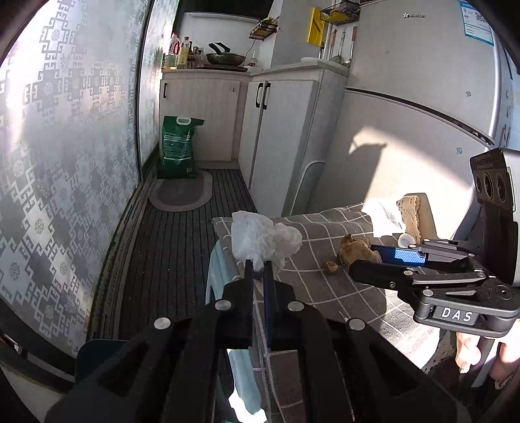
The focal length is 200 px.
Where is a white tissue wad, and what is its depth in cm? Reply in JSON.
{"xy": [257, 240], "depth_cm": 12.5}
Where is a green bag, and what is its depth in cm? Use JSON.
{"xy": [175, 152], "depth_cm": 116.5}
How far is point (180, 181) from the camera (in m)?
1.217
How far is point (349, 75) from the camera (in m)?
0.393
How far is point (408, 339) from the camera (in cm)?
12.1
